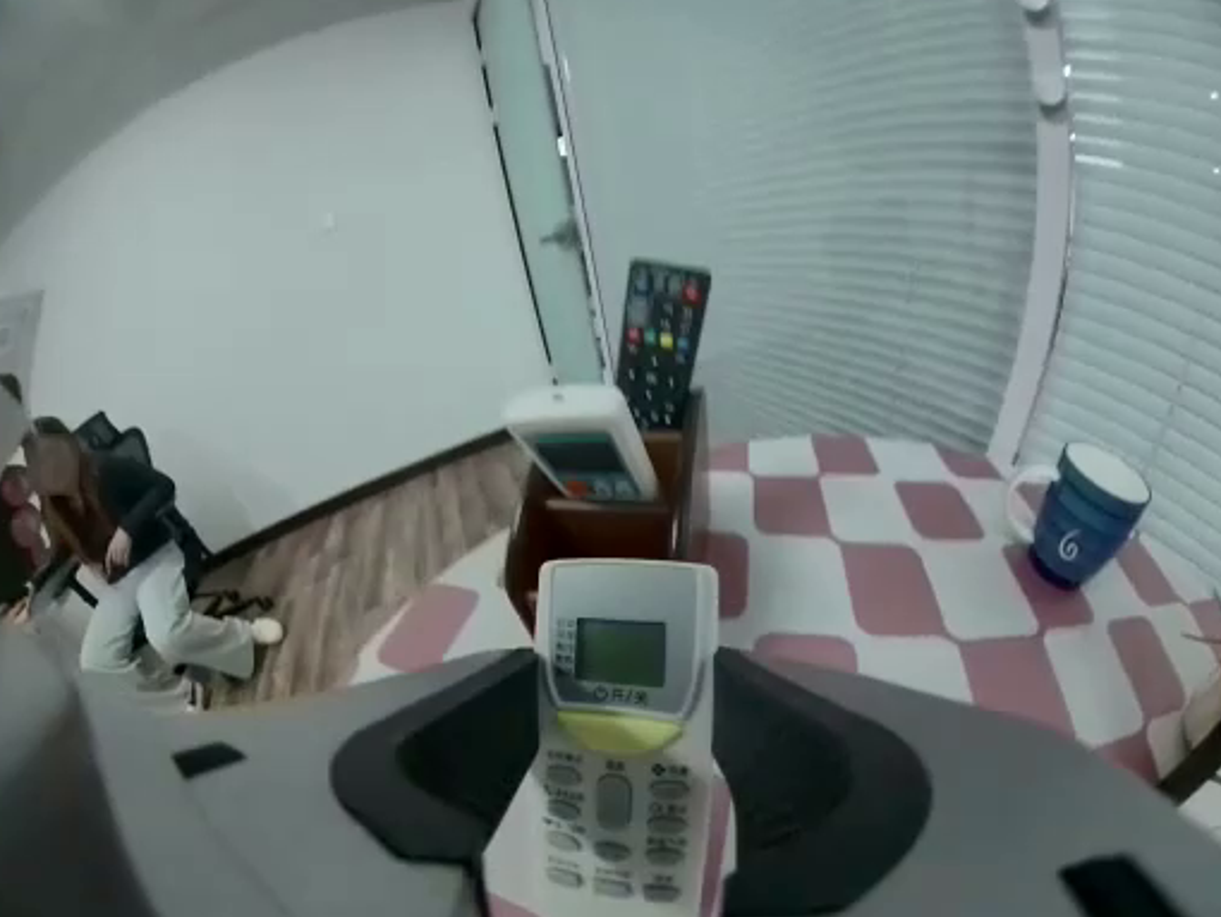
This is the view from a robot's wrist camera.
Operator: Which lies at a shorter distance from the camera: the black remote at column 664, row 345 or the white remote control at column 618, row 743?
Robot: Closer: the white remote control
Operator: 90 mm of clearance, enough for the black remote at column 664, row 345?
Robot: Yes
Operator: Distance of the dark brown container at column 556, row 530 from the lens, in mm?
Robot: Estimated at 230 mm.
